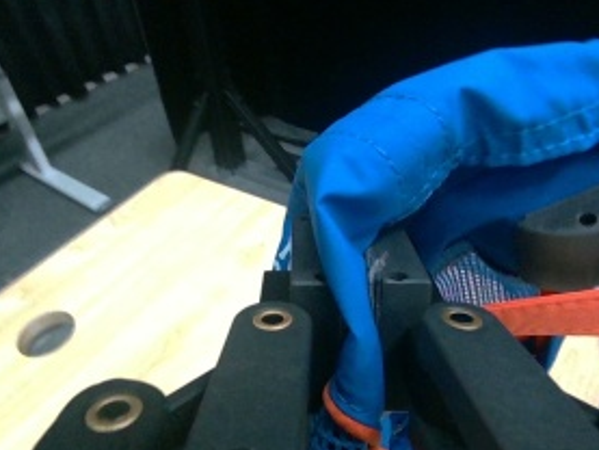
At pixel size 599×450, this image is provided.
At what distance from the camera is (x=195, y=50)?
137.9cm

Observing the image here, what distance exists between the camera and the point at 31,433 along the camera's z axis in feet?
1.13

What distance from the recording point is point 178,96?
4.846ft

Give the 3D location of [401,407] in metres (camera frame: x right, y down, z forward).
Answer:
(0.018, 0.033, 0.085)

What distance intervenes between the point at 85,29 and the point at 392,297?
2.47 meters

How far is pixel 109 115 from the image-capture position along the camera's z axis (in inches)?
82.02

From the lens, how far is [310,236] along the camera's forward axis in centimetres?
9.7

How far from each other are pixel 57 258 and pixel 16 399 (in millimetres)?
163

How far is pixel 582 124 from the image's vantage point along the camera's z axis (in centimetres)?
9.0

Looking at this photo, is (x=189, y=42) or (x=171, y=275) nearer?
(x=171, y=275)

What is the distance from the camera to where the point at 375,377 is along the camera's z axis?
7.6cm

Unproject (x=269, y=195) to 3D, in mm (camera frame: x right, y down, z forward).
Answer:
(-100, -96, 1551)

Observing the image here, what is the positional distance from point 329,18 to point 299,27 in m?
0.12

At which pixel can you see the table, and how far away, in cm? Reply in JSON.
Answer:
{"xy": [44, 334], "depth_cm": 41.6}

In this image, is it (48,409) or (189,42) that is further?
(189,42)

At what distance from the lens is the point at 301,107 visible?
167.4cm

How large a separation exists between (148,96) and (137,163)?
1.953 ft

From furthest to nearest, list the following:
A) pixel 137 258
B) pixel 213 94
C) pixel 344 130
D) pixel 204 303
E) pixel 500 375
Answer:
1. pixel 213 94
2. pixel 137 258
3. pixel 204 303
4. pixel 344 130
5. pixel 500 375
